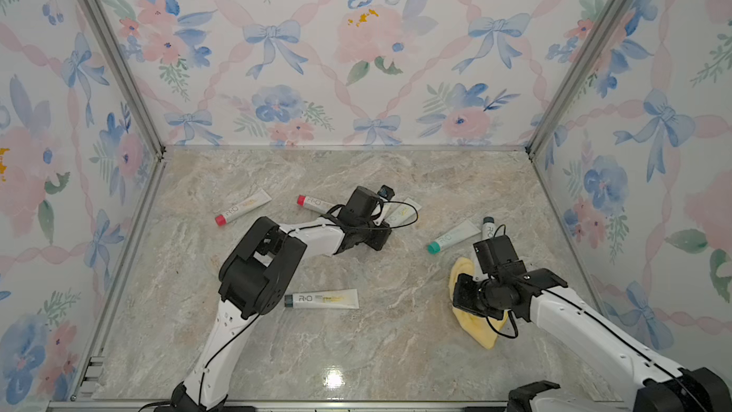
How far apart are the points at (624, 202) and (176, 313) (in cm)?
106.1
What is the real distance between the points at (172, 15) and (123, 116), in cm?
32.3
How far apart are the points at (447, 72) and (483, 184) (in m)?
0.34
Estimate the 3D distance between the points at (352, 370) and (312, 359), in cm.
8.8
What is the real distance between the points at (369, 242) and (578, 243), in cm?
59.7
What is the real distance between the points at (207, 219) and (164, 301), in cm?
23.9
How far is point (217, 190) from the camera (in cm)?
113.0
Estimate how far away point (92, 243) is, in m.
0.93
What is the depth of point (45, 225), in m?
0.76
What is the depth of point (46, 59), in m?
0.78
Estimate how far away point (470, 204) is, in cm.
110.2
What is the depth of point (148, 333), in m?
0.87
